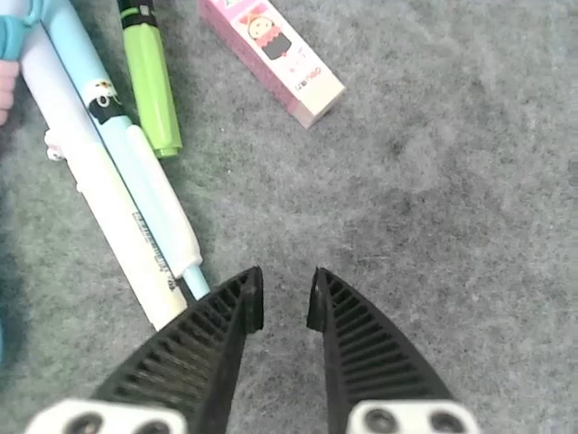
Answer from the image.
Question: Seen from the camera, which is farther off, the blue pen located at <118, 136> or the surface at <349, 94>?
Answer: the surface at <349, 94>

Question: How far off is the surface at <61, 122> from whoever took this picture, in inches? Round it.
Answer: 5in

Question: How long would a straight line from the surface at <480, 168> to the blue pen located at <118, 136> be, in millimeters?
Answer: 133mm

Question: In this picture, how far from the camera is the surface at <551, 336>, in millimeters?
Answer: 161mm

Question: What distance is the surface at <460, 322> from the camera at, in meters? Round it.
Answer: 0.15m

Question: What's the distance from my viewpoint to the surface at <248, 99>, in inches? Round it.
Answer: 6in

